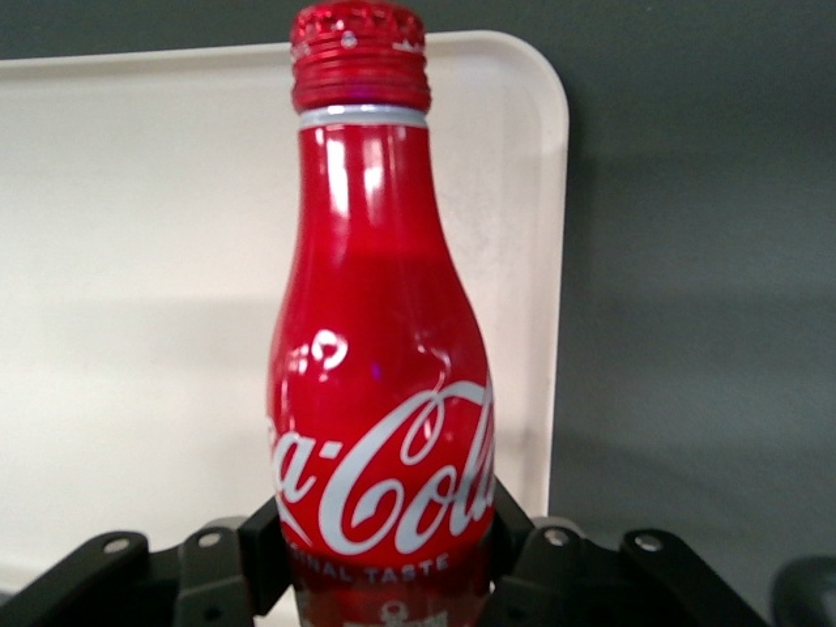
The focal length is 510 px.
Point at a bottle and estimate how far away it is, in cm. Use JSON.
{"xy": [382, 392], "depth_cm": 9.5}
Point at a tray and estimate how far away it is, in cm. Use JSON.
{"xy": [149, 162], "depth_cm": 23.0}
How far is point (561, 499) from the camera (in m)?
0.212
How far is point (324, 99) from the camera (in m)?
0.094
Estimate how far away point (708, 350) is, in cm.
19.5
